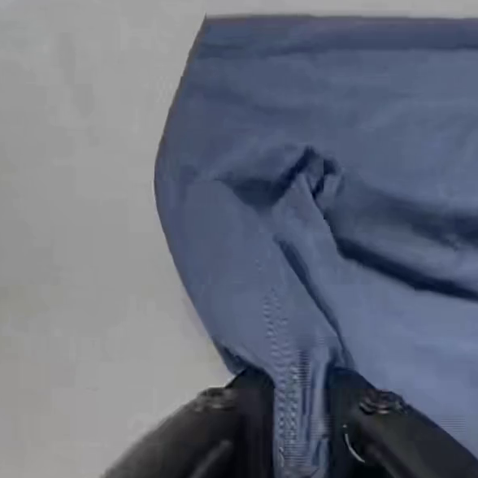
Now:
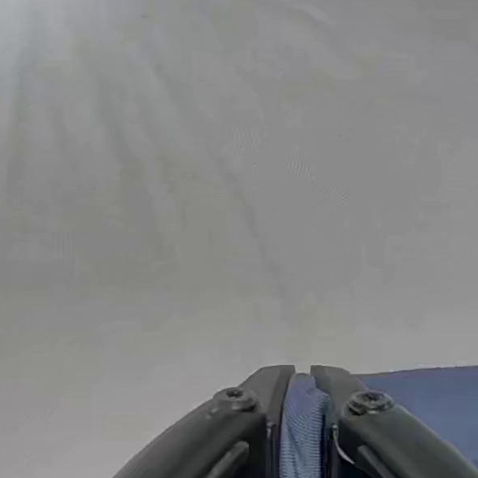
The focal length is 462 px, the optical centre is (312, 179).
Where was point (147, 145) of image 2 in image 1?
[92, 48]
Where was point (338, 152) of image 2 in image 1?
[262, 23]
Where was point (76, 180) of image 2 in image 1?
[31, 85]
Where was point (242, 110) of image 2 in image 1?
[177, 8]
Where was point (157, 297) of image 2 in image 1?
[93, 153]
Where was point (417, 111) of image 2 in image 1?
out of view
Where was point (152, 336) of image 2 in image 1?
[87, 182]
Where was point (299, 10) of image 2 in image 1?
out of view
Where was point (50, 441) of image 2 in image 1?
out of view
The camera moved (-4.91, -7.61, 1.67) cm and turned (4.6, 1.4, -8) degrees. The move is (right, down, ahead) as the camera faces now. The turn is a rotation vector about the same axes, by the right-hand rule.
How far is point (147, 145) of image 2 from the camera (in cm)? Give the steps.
In image 1: (92, 48)
Lens distortion: too large to triangulate
Depth: about 31.8 cm
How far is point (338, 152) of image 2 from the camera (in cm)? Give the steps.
In image 1: (262, 23)
Lens distortion: too large to triangulate
Depth: about 32.5 cm
